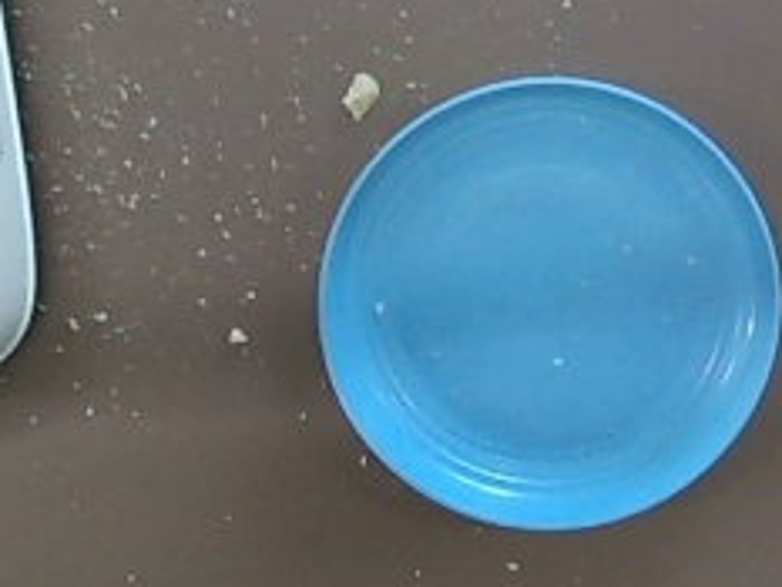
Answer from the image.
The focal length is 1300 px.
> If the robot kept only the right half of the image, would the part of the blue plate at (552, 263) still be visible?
yes
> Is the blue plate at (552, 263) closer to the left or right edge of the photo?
right
